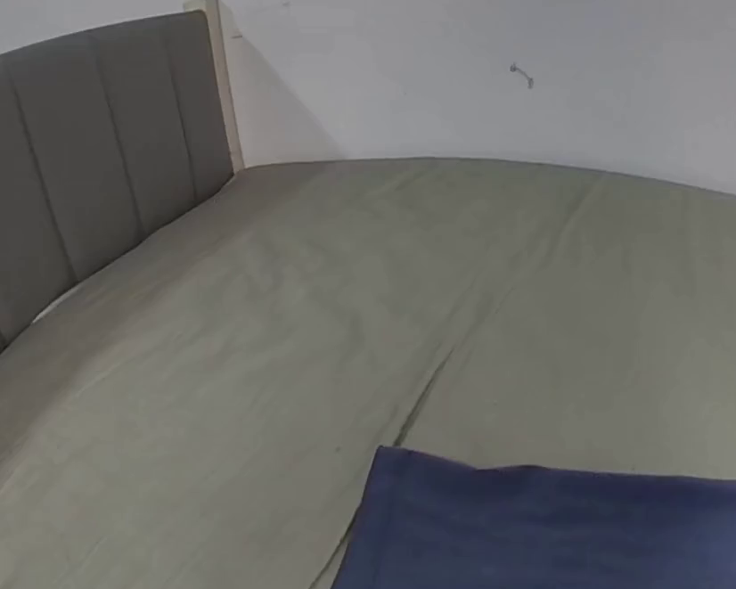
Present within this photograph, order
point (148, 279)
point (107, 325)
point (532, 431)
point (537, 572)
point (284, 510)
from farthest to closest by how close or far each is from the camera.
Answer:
point (148, 279)
point (107, 325)
point (532, 431)
point (284, 510)
point (537, 572)

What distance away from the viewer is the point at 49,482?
1.087 feet

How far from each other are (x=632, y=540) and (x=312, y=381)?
0.846 feet

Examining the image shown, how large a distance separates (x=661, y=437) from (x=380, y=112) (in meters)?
0.835

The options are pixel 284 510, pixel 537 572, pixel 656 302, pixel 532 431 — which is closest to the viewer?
pixel 537 572

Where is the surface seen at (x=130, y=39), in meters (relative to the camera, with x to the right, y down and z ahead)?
(-0.392, -0.437, 0.737)

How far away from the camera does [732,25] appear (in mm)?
660

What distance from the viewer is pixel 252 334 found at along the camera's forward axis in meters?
0.465

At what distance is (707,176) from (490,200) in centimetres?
45.6

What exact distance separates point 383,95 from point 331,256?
50.2cm

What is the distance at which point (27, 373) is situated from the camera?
48.2cm

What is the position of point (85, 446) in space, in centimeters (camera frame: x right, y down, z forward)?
(-23.2, 10.7, 36.1)

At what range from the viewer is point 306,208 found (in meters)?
0.769

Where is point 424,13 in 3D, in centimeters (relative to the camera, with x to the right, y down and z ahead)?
(8.3, -52.1, 85.6)

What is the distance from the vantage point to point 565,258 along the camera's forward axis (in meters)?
0.537

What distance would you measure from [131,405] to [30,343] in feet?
0.855

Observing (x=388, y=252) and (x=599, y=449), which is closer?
(x=599, y=449)

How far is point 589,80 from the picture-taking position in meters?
0.812

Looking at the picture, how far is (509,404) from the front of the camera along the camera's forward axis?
0.342m

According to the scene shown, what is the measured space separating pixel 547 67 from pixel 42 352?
0.877 m

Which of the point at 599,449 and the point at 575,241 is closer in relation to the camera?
the point at 599,449

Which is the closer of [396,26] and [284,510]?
[284,510]

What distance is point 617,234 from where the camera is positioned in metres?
0.593
